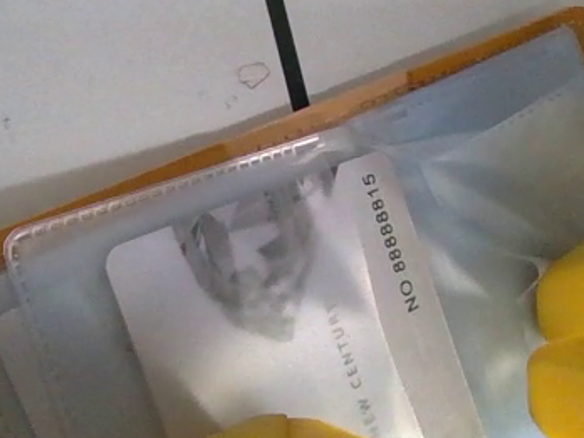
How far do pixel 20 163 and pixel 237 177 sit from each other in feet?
0.106

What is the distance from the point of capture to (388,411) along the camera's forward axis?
0.109 metres

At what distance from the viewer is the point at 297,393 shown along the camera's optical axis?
0.331 ft

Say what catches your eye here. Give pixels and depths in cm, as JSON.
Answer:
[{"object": "pale grey card", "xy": [274, 326], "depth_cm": 10.0}]

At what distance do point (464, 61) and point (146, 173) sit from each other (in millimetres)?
76

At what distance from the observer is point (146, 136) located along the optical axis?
103 millimetres

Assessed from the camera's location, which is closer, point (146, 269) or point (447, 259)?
point (146, 269)

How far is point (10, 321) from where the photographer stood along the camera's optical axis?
8.4cm

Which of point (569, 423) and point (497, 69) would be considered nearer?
point (569, 423)

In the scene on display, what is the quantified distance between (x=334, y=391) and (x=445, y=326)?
1.04 inches

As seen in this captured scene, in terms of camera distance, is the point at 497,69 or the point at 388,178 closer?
the point at 388,178

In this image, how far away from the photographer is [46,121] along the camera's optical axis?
0.096 metres

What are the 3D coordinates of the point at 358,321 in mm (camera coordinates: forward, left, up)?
(108, -11, -17)

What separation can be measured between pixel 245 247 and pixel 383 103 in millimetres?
45

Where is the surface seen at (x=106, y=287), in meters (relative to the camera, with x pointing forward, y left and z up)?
(0.090, 0.025, -0.009)

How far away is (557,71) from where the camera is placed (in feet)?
0.506

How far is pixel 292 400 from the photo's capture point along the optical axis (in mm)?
100

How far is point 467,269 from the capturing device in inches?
4.96
